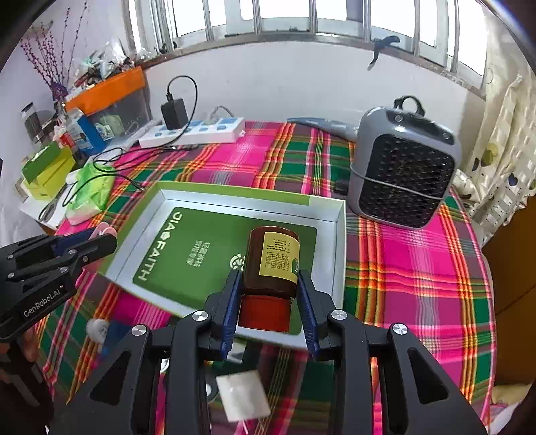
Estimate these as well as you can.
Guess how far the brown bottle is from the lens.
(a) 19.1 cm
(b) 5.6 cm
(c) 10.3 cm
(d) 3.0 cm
c
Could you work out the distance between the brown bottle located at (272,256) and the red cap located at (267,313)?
2.9 cm
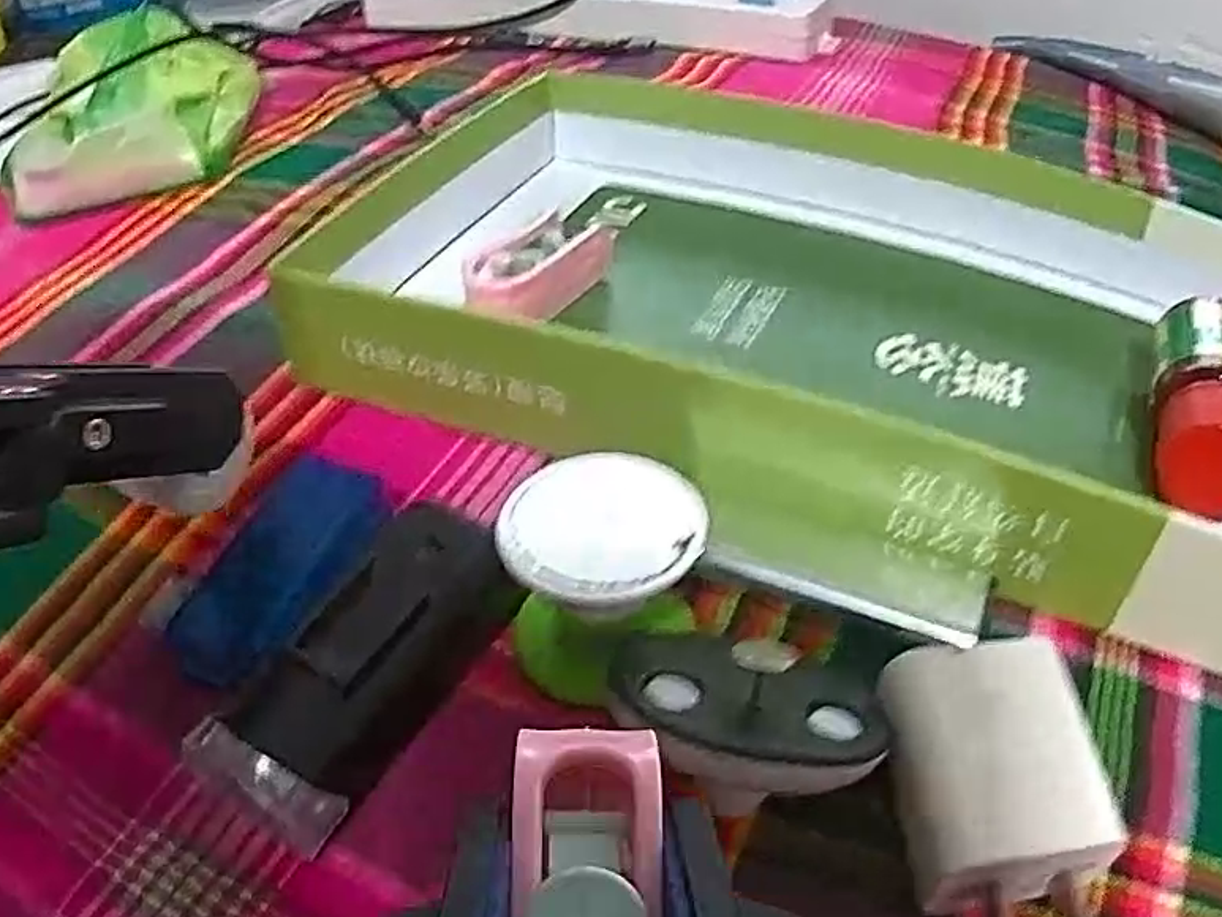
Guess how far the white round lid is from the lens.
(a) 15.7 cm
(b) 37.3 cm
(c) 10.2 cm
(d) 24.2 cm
a
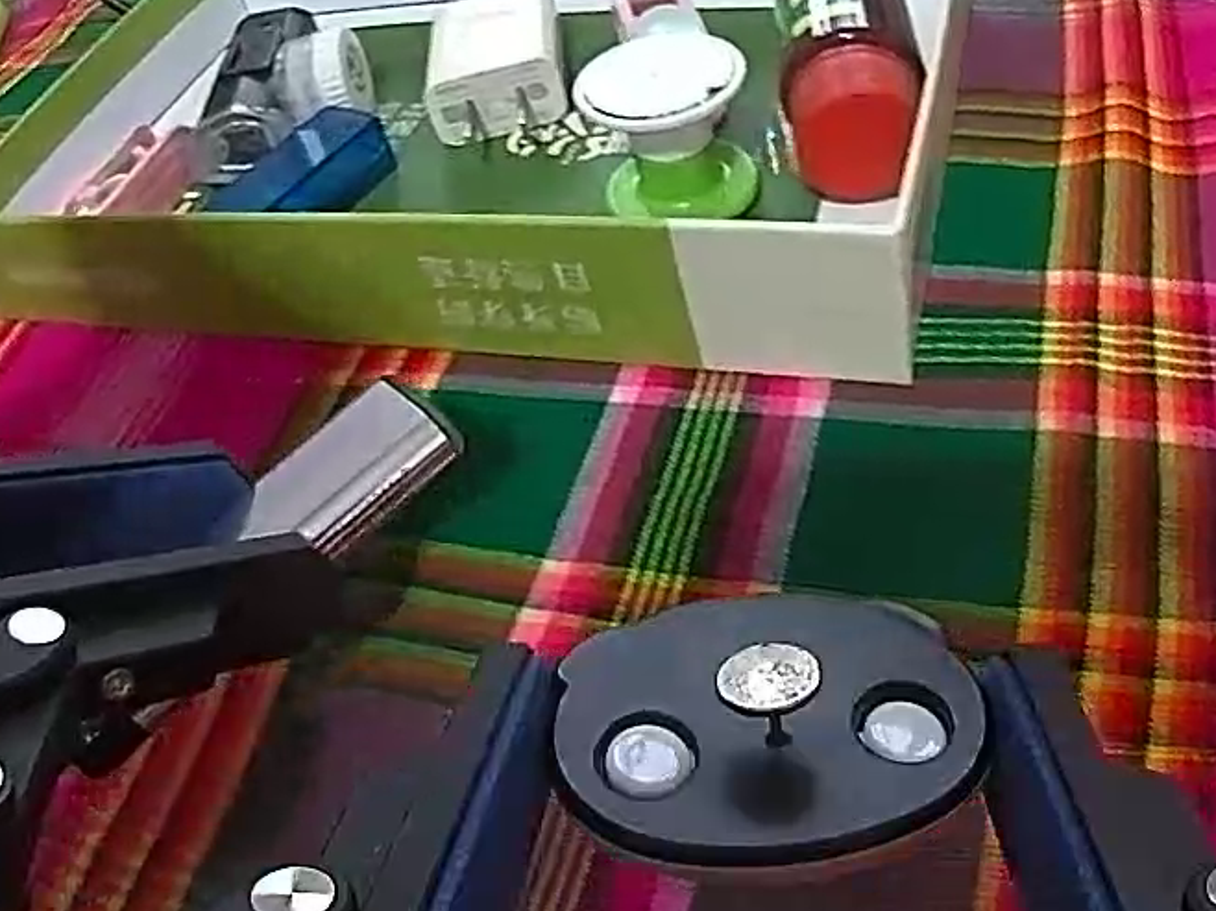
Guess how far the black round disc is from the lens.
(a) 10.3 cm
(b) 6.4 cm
a
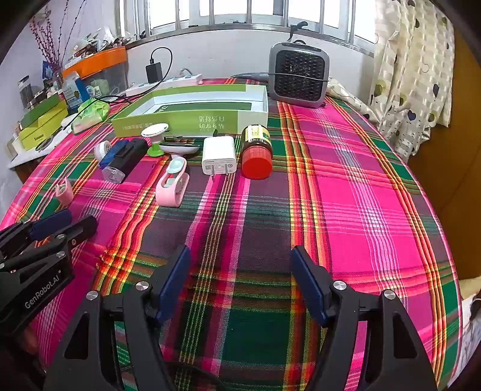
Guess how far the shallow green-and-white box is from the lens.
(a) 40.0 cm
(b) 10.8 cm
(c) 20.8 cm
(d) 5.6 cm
c
